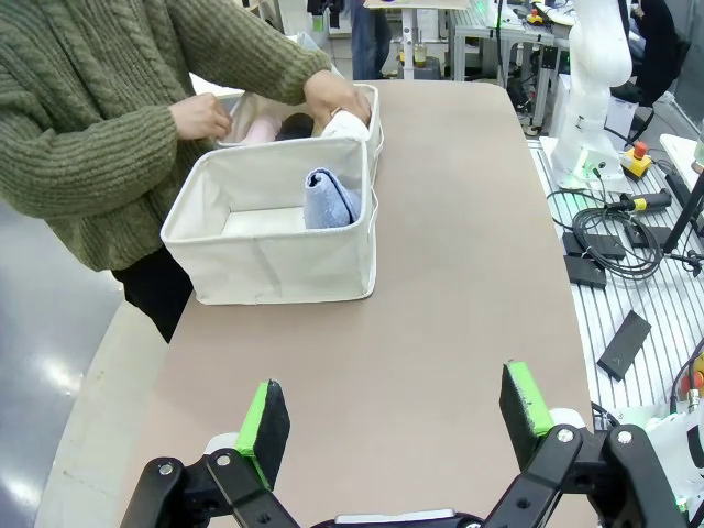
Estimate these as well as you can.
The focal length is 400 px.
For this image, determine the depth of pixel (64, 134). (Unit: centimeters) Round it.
About 43 centimeters.
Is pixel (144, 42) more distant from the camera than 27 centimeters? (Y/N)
Y.
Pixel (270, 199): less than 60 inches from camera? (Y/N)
Y.
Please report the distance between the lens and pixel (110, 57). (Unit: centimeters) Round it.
About 48 centimeters.
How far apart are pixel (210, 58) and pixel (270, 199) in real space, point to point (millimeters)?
About 297 millimeters.
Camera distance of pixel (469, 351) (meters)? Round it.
About 0.51 meters.
